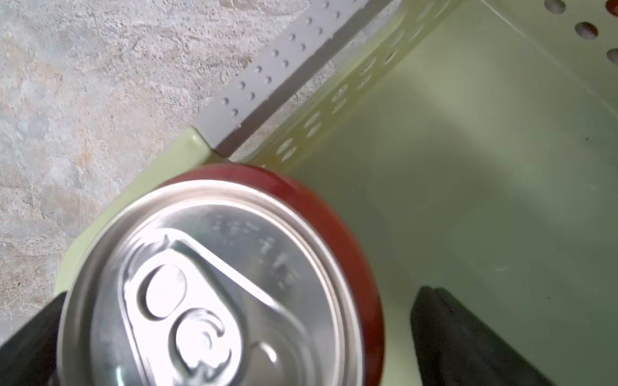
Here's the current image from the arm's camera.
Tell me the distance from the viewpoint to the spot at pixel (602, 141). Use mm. 179 mm
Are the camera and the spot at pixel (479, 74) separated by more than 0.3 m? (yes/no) No
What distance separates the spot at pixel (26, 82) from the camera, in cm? 18.7 cm
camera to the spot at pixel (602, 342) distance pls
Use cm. 17.0 cm
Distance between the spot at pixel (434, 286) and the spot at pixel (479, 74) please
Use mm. 93 mm
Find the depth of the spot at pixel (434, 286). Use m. 0.173 m
